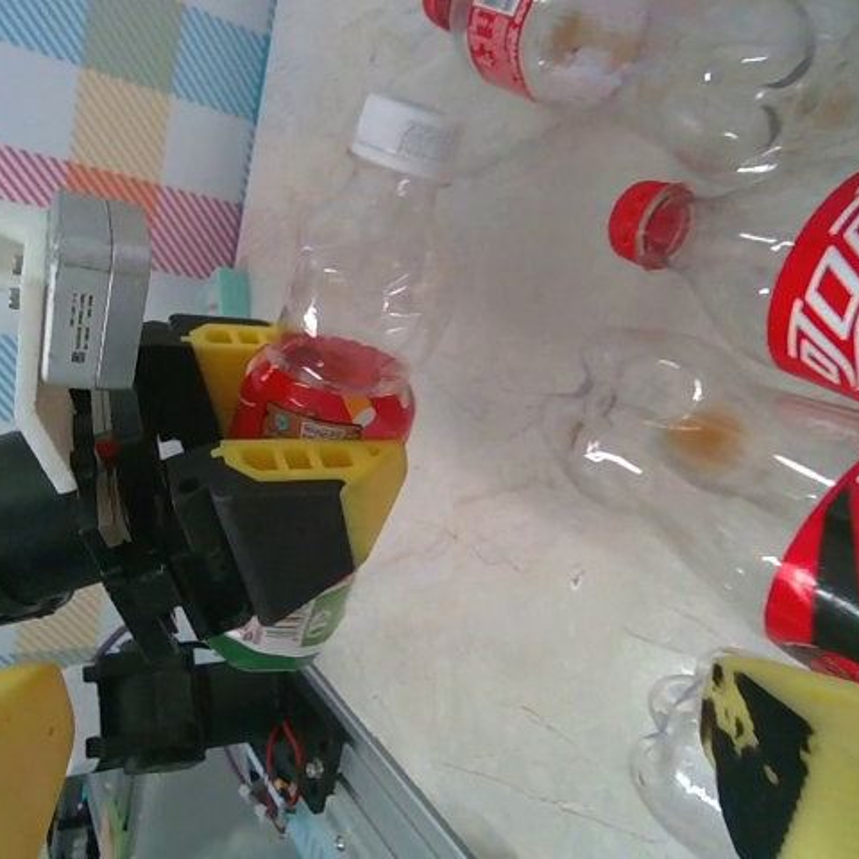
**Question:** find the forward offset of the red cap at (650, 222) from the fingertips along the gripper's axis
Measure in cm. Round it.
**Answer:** Around 19 cm forward.

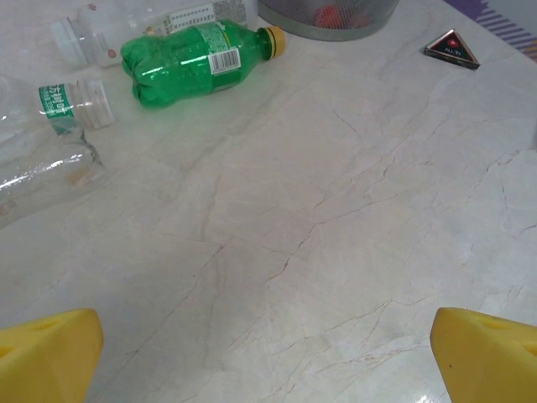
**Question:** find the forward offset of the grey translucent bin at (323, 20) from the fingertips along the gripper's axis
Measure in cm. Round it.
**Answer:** Around 37 cm forward.

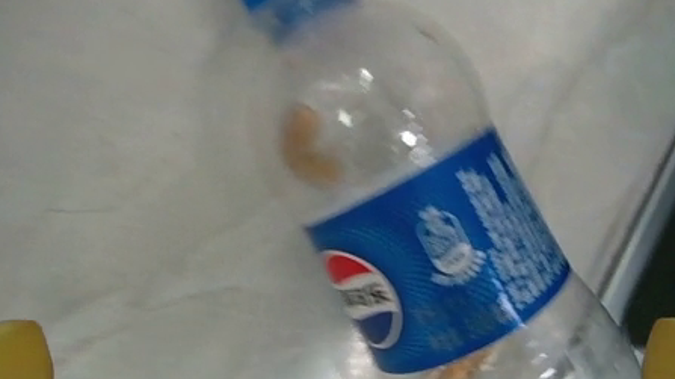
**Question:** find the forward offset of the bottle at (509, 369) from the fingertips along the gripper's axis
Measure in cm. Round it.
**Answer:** Around 3 cm forward.

